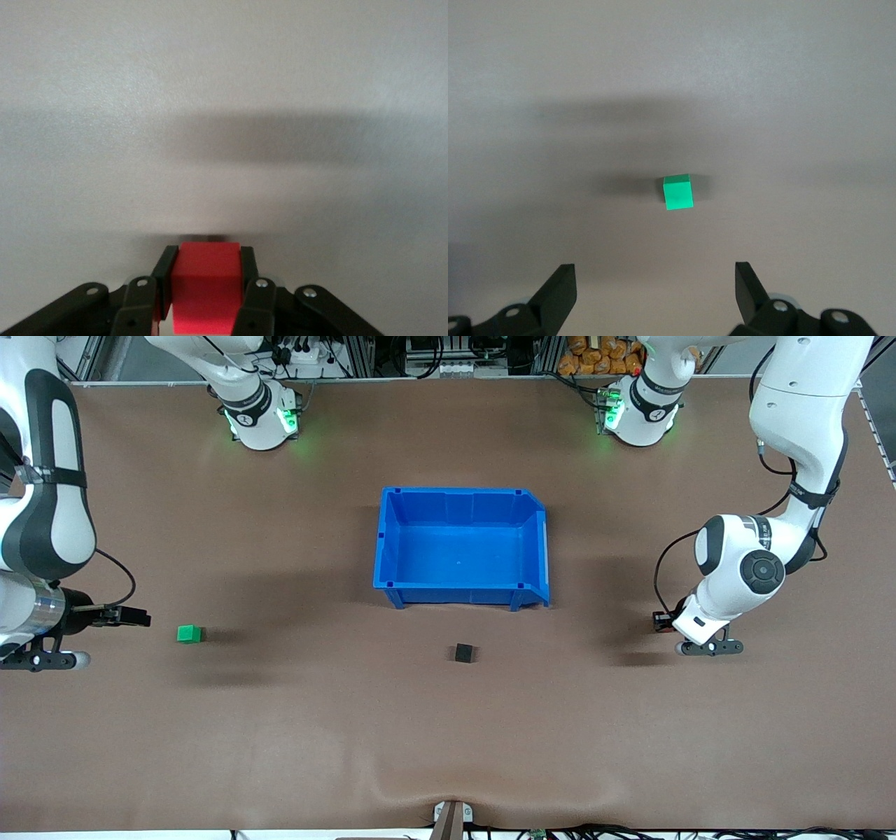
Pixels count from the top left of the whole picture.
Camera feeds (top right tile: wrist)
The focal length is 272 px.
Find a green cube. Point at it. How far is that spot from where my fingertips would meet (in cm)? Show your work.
Where the fingertips would meet: pixel (655, 267), depth ~ 16.4 cm
Green cube: pixel (678, 192), depth ~ 35.1 cm
Ahead = object depth - fingertip depth = 35.1 - 16.4 = 18.7 cm
Right of the fingertips ~ 1.7 cm
Down from the fingertips ~ -2.9 cm
Distance = sqrt(ahead**2 + right**2 + down**2) = sqrt(18.7**2 + 1.7**2 + (-2.9)**2) = 19.0 cm
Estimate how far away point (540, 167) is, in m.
0.381
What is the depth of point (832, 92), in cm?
34.4
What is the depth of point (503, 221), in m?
0.405
